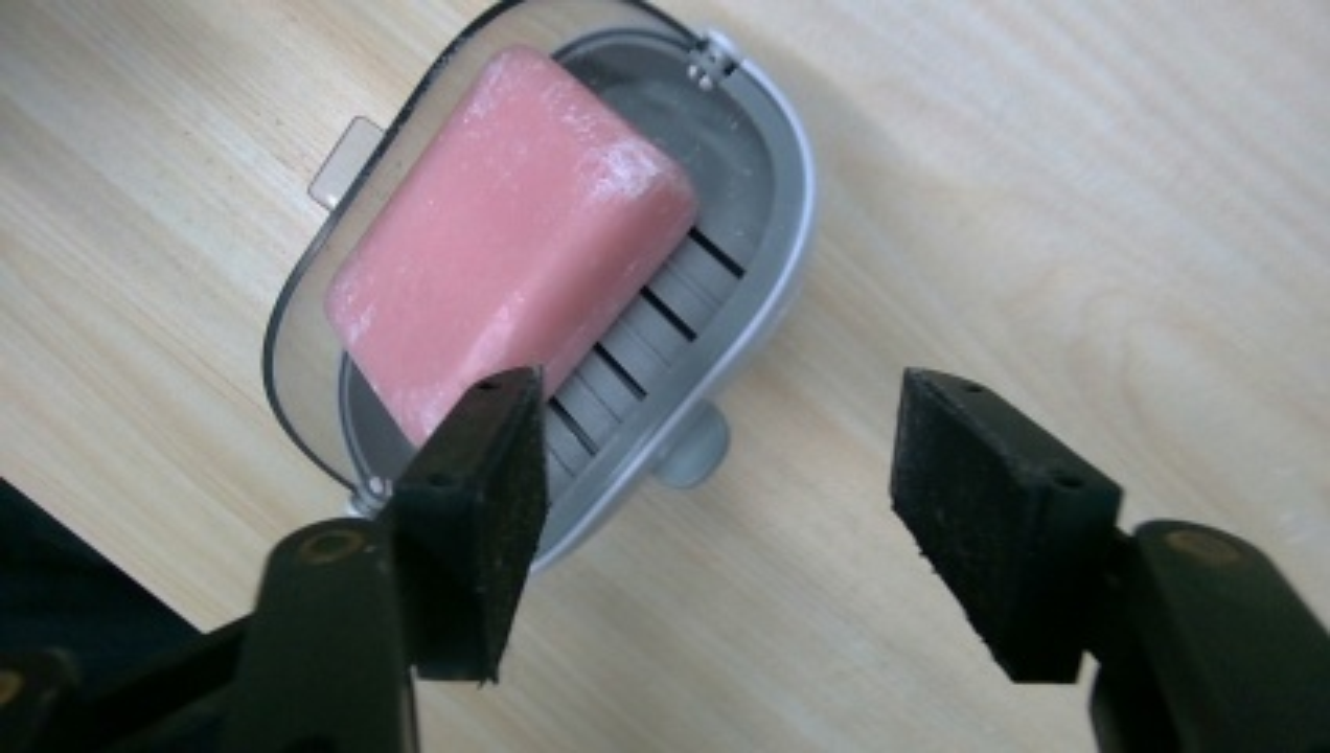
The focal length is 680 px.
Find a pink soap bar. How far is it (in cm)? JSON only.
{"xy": [534, 221], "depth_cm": 14.2}
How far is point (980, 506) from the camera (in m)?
0.08
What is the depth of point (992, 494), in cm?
7.6
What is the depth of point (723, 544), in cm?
20.2
